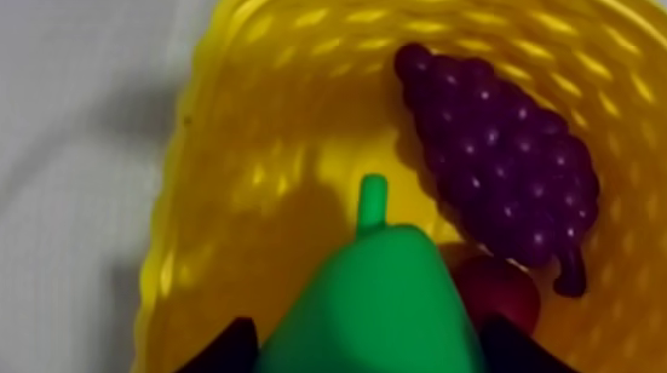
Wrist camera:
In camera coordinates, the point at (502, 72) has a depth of 22.1 cm.
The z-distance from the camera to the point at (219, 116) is 17.0 cm.
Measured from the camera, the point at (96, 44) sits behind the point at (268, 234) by 6.6 cm.
